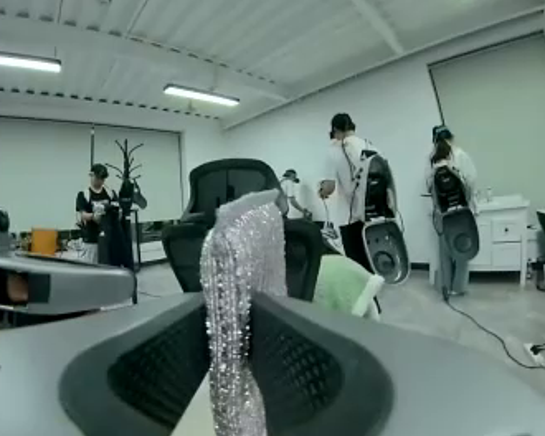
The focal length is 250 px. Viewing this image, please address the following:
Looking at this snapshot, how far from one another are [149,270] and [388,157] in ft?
13.025

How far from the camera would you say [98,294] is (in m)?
0.142

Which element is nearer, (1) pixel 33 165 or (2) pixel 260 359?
(2) pixel 260 359

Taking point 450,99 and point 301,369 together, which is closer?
point 301,369

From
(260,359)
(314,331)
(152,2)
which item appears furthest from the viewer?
(152,2)

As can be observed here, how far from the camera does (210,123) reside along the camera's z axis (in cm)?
496.7

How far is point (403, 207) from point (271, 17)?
274.4cm

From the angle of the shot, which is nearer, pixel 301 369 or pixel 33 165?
pixel 301 369

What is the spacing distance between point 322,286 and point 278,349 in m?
0.895

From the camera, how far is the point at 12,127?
242.3 cm

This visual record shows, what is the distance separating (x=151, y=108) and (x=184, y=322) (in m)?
4.949

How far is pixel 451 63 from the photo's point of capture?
2.468m

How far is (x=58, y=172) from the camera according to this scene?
3050 millimetres

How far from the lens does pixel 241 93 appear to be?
12.657 ft

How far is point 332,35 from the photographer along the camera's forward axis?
97.25 inches

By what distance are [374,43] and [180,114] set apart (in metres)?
3.686

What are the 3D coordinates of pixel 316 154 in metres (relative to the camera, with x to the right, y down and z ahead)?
(0.705, -0.986, 3.843)

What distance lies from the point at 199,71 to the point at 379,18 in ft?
7.088

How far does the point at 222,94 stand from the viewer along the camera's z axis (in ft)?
10.491

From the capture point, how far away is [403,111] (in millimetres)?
2941

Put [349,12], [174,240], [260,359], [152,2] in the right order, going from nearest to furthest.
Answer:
1. [260,359]
2. [174,240]
3. [152,2]
4. [349,12]

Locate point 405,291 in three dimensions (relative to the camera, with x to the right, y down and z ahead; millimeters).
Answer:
(1378, 785, 2508)

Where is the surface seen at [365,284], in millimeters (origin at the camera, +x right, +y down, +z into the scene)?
(349, 254, 930)
